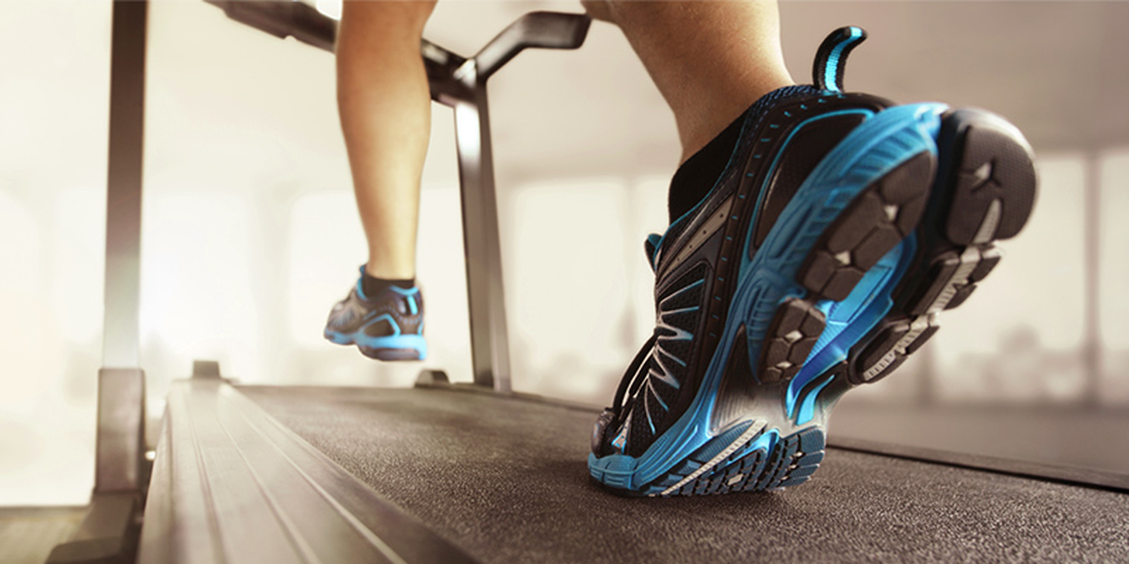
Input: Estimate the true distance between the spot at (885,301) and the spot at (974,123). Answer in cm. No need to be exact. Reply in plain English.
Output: The spot at (974,123) lies at a distance from the spot at (885,301) of about 9 centimetres.
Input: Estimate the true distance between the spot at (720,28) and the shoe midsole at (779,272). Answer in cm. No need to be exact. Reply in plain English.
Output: The shoe midsole at (779,272) lies at a distance from the spot at (720,28) of about 20 centimetres.
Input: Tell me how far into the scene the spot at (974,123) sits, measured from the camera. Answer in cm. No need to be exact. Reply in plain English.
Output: Relative to the camera, the spot at (974,123) sits at a depth of 30 centimetres.
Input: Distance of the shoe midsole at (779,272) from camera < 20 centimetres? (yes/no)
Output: No.
